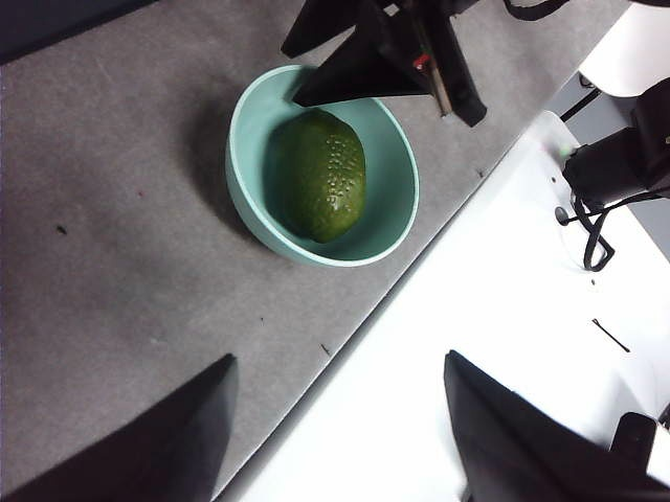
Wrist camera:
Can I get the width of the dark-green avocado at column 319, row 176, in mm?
roughly 51 mm
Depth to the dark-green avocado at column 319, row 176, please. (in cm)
roughly 26.4 cm
